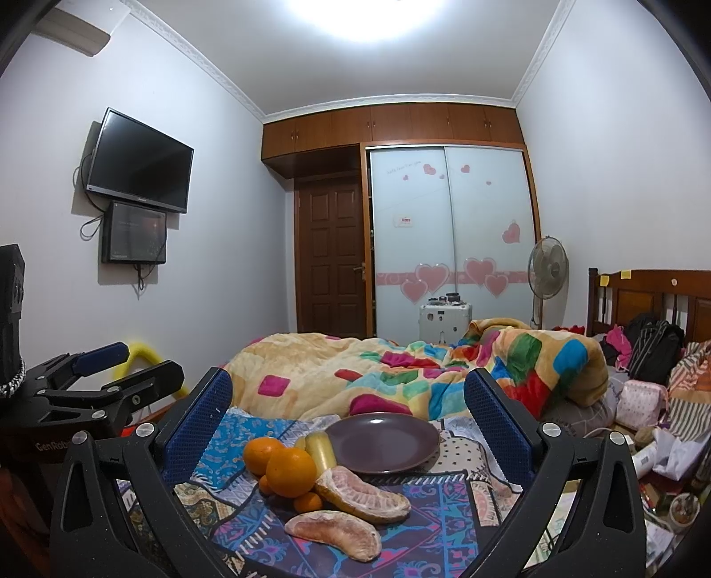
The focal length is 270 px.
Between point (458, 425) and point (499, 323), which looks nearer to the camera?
point (458, 425)

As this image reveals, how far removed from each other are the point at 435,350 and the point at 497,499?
0.996m

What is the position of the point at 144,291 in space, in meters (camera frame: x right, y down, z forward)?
(-1.095, -0.019, 1.190)

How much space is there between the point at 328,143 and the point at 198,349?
81.14 inches

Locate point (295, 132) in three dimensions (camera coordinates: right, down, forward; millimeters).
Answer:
(-507, -1603, 2342)

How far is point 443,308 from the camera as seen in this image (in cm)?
183.0

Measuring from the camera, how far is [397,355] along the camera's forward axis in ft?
3.791

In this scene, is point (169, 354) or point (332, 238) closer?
point (169, 354)

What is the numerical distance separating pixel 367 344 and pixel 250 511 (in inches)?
38.54

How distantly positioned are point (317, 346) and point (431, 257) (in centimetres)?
144.1

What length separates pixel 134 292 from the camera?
1.126 meters

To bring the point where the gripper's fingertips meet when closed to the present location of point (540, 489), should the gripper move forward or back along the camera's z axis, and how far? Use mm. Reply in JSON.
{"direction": "back", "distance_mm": 89}

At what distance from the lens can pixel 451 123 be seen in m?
2.024

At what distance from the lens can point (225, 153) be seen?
73.33 inches

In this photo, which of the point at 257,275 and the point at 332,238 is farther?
the point at 332,238

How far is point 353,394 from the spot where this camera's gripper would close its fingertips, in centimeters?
57.4

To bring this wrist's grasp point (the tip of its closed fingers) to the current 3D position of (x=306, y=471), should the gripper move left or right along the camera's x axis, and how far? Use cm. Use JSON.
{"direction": "left", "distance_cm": 4.6}

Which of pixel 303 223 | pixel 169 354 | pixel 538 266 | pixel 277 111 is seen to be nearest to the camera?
pixel 169 354

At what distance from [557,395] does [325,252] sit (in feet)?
8.942

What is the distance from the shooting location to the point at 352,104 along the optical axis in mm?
2175

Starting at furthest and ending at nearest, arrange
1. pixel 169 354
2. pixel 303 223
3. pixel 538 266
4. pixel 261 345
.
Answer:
pixel 303 223 > pixel 538 266 > pixel 169 354 > pixel 261 345

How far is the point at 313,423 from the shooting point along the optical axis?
0.480 metres

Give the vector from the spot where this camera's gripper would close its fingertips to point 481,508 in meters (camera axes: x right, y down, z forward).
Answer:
(0.157, 0.216, 0.092)

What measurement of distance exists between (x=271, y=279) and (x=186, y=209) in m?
1.400

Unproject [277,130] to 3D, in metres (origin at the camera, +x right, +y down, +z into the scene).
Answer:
(-0.711, -1.677, 2.384)

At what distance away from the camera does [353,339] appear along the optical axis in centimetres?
127.5

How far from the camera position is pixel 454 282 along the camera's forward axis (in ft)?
7.054
